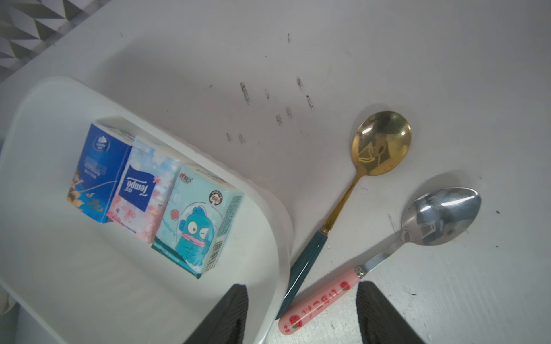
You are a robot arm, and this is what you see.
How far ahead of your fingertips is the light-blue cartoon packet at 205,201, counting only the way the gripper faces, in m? 0.069 m
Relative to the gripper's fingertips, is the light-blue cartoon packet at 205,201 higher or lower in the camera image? higher
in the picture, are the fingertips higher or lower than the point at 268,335 higher
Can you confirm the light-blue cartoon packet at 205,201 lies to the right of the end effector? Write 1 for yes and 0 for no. 0
